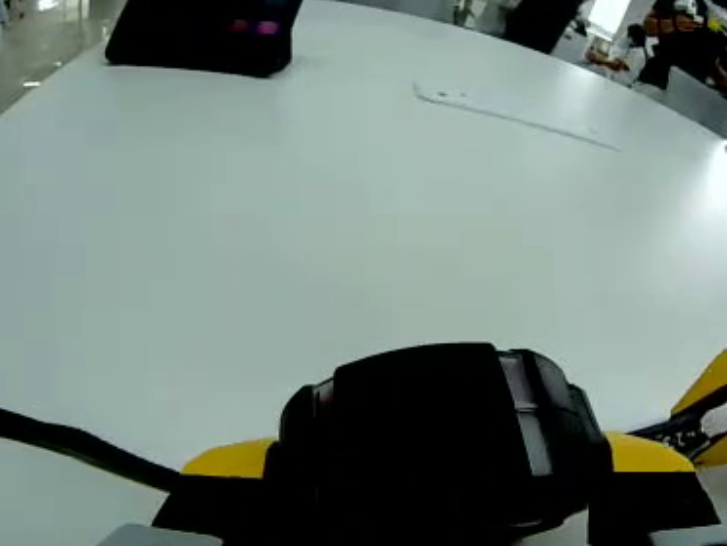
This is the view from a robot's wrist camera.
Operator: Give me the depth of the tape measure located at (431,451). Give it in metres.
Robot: Around 0.076 metres.
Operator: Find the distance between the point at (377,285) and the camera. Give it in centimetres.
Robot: Around 22.7 centimetres.
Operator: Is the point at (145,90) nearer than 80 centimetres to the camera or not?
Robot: Yes.
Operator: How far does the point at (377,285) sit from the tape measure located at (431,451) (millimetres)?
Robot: Around 154 millimetres.
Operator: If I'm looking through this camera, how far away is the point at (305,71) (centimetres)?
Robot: Around 44.5 centimetres.
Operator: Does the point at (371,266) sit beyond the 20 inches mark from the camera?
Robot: No.
